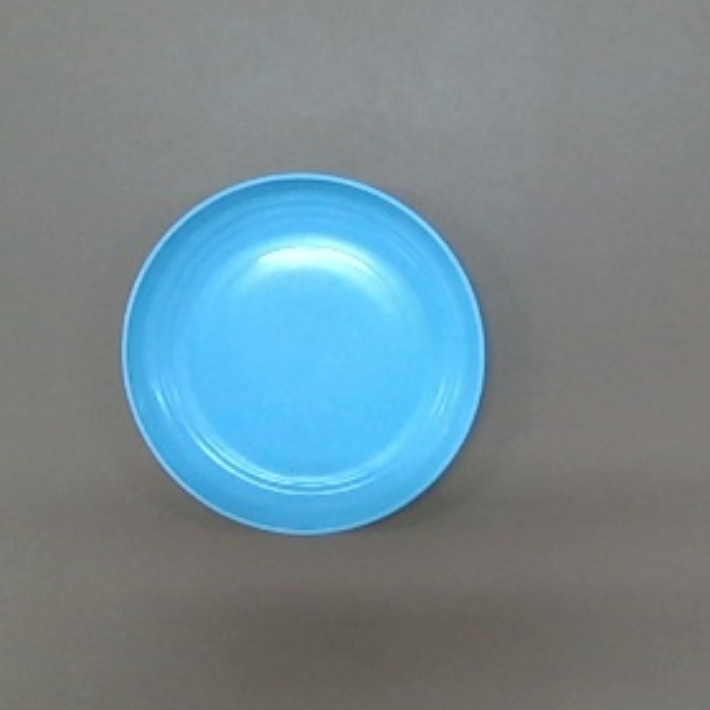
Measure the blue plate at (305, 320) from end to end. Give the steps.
Real size ≈ 19.6 cm
Endpoints: (122, 355), (483, 355)
Size in pixels = 483 - 122 = 361 px
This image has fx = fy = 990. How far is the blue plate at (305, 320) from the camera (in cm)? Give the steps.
Distance from the camera = focal length * real size / size in pixels = 990 * 19.6 / 361 = 53.8 cm
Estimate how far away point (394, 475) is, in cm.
55.3
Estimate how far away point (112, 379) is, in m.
0.561
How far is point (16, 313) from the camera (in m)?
0.556
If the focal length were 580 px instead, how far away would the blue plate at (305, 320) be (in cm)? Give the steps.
Distance from the camera = focal length * real size / size in pixels = 580 * 19.6 / 361 = 31.5 cm
